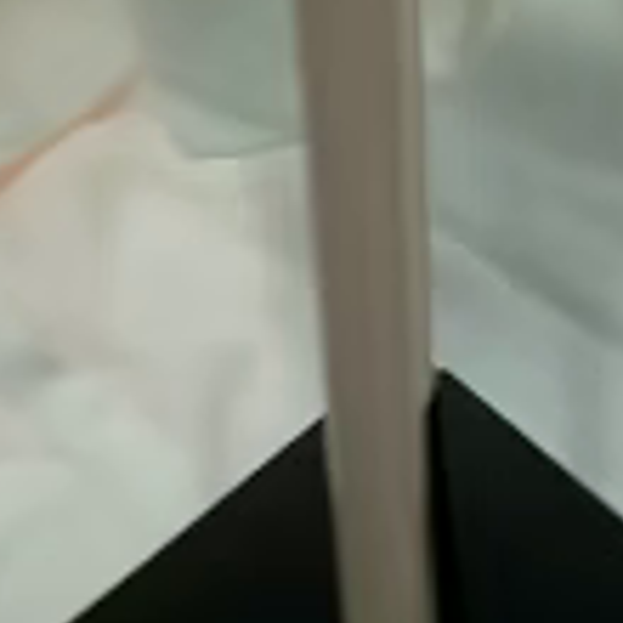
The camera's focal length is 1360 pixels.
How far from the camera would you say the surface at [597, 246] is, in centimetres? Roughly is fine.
27
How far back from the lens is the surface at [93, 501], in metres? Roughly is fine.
0.24
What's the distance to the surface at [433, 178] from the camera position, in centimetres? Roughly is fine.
27
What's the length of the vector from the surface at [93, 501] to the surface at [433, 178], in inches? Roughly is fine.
3
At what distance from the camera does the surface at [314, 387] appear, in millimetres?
252
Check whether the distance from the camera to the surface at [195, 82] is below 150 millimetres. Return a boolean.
False
